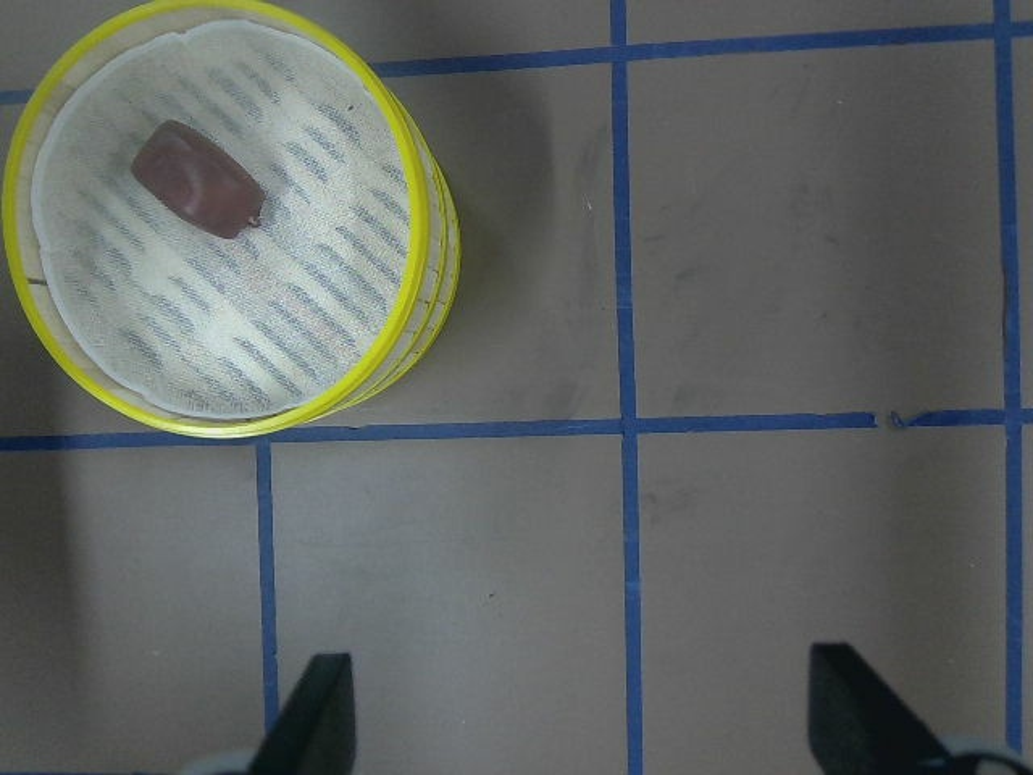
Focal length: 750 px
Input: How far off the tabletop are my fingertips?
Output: 32.2cm
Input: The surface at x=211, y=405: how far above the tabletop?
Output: 8.8cm
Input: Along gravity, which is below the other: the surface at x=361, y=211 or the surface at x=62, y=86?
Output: the surface at x=361, y=211
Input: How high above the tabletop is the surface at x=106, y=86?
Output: 10.5cm
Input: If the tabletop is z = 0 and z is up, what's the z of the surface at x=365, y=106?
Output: 9.2cm
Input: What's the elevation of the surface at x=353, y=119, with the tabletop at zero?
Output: 9.0cm
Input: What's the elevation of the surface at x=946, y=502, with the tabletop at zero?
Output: 0.0cm
